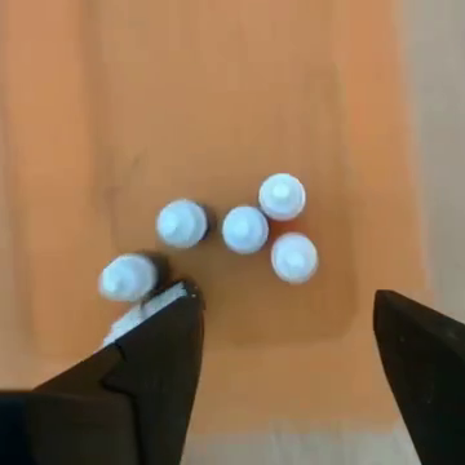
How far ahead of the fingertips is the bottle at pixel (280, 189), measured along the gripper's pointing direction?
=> Approximately 6.6 centimetres
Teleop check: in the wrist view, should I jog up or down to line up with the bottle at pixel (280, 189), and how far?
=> Up by 1.4 centimetres
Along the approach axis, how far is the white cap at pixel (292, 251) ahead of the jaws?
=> Approximately 5.9 centimetres
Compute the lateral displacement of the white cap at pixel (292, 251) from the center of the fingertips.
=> Right by 0.6 centimetres
